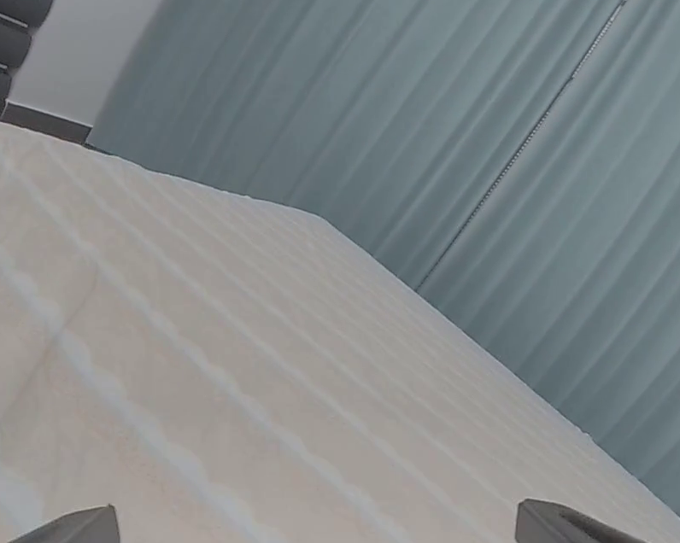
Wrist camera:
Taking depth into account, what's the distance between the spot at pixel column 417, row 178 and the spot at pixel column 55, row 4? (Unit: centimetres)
154.8 cm

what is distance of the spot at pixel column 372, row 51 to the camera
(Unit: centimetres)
145.2 cm

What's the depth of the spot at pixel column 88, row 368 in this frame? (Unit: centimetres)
19.9 cm

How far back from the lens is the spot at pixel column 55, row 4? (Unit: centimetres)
139.6 cm

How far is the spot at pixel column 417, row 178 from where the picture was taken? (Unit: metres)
1.417 m

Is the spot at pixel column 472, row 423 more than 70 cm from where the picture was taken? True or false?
false

